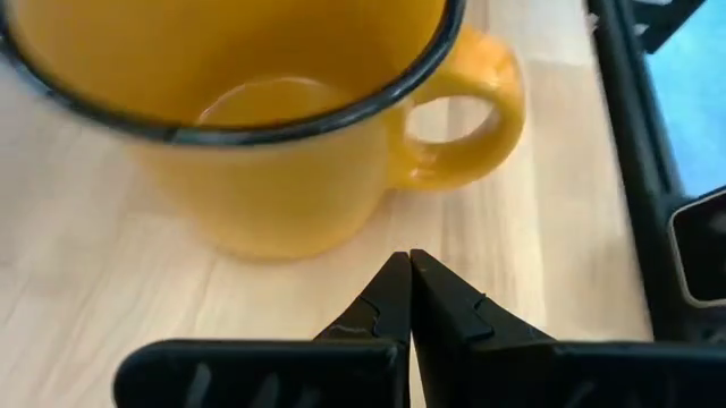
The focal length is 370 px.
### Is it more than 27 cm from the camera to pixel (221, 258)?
no

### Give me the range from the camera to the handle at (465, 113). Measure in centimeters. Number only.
21

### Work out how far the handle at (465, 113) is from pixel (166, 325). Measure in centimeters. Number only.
18

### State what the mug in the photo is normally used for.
Holding drinks such as coffee

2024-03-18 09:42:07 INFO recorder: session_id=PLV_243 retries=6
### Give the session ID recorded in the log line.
The session ID is PLV_243.

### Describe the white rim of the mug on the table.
The mug's rim is black, not white.

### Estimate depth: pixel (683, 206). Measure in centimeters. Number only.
16

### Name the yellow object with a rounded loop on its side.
It is a mug.

